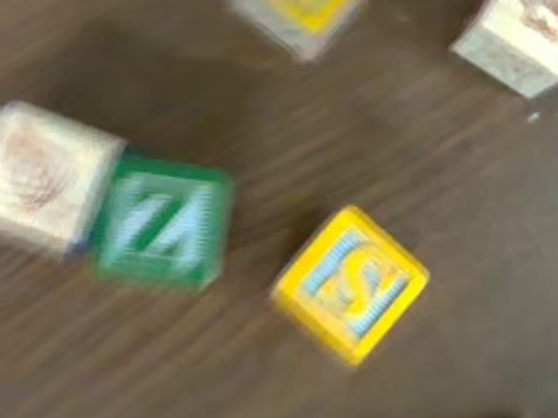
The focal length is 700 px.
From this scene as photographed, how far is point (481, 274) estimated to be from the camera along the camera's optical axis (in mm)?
226

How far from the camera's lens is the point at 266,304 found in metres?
0.225

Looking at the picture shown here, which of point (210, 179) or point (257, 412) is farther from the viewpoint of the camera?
point (257, 412)

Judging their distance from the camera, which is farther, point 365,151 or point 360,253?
point 365,151

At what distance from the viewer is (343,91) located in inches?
9.07

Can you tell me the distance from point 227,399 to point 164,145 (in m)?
0.083

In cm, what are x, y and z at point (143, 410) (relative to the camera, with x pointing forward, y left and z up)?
(22.3, 4.1, -6.2)

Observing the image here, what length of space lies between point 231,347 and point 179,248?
4.6 cm

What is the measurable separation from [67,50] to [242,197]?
0.072 m

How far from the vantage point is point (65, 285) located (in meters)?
0.225

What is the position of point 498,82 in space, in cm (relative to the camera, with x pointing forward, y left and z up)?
(23.1, -7.5, 4.3)

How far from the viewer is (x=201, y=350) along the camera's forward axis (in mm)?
224

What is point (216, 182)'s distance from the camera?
7.74 inches

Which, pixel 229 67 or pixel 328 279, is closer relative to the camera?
pixel 328 279

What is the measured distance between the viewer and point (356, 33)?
23.2 centimetres

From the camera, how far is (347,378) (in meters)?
0.224

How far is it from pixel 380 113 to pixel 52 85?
0.105 metres

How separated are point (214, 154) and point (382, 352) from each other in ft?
0.274

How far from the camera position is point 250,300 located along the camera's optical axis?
0.225 meters

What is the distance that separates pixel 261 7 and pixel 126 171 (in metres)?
0.064

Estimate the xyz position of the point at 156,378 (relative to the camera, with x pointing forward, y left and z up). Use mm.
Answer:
(223, 37, -53)
